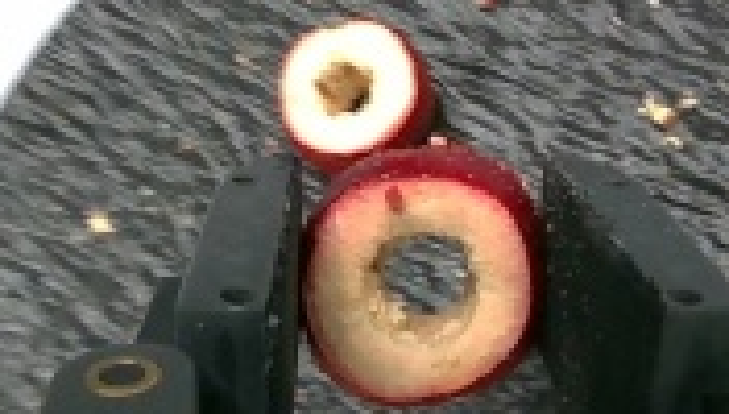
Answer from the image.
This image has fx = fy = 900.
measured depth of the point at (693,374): 7.4 centimetres.
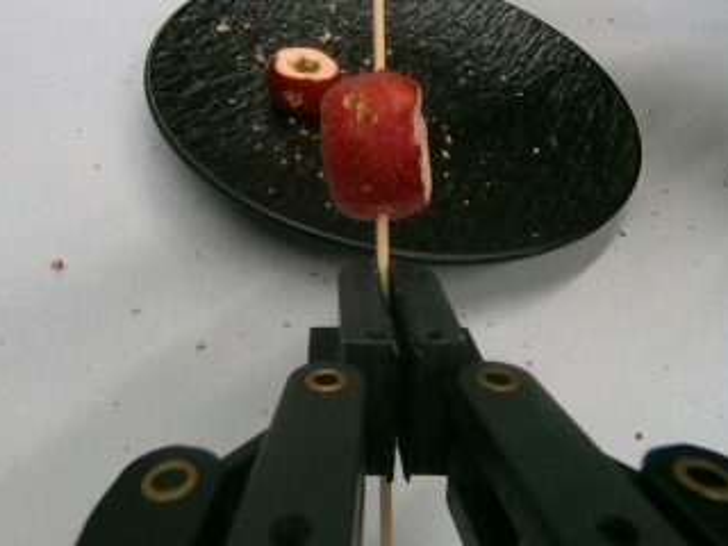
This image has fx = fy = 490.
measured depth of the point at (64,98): 20.1 centimetres.
